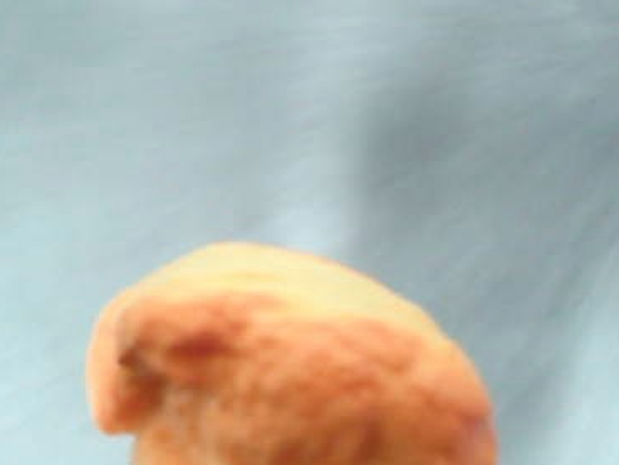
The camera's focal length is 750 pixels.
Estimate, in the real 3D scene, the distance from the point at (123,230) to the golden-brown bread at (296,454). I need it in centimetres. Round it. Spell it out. thirteen centimetres
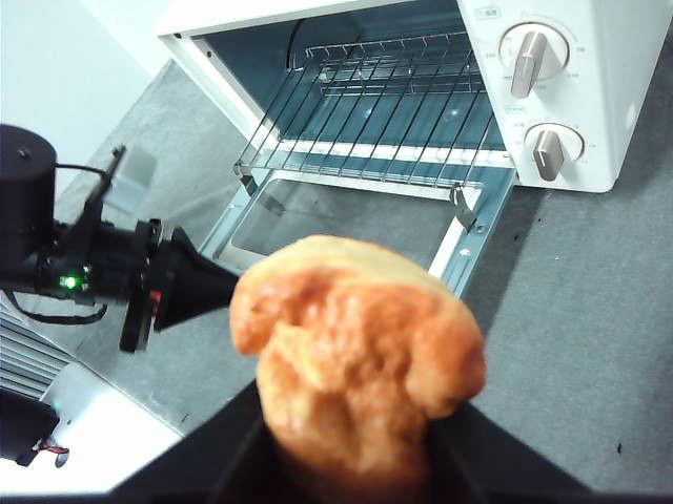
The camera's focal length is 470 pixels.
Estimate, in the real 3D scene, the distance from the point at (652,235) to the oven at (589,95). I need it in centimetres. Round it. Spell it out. twelve centimetres
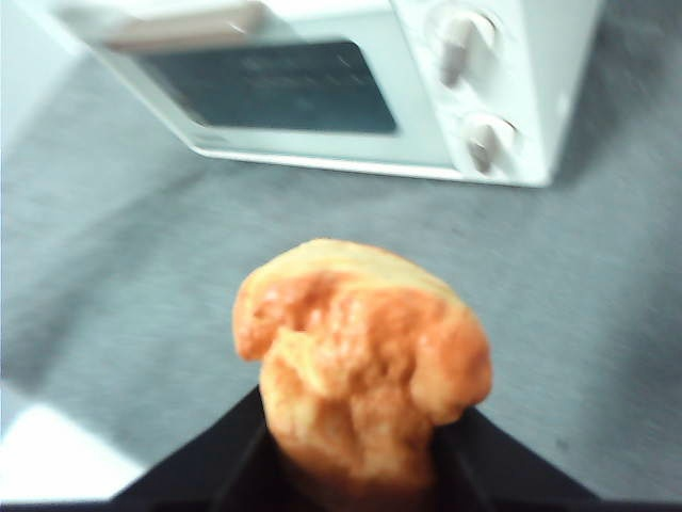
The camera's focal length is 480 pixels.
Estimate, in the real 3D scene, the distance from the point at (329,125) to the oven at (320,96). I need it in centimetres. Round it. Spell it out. three centimetres
